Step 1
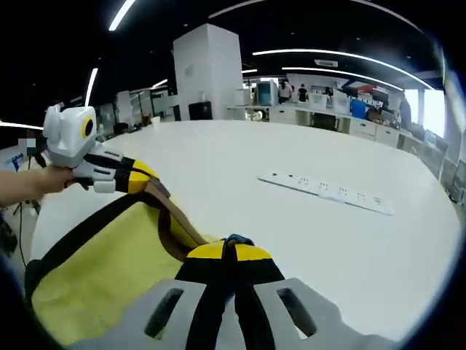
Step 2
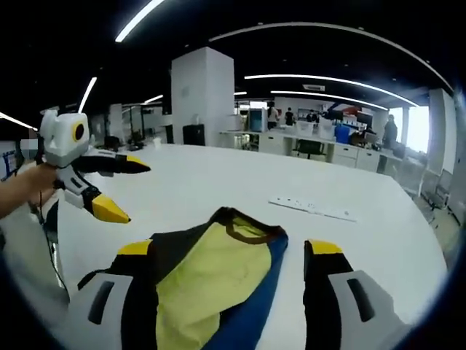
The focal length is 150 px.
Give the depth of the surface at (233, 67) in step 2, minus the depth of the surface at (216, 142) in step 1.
2.43 meters
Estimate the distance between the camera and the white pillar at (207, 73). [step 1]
2.29 meters
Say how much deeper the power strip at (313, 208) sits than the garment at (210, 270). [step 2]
0.18 meters
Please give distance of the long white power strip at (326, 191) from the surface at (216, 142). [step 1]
0.41 meters
